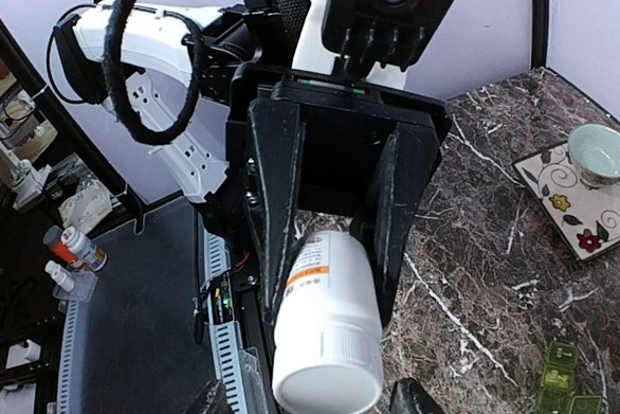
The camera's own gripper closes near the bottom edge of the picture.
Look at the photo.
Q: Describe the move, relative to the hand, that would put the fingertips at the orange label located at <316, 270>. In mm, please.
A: right by 1, up by 25, forward by 28
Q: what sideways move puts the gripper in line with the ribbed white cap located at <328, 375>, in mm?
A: right by 4
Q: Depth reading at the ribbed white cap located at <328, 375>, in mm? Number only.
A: 83
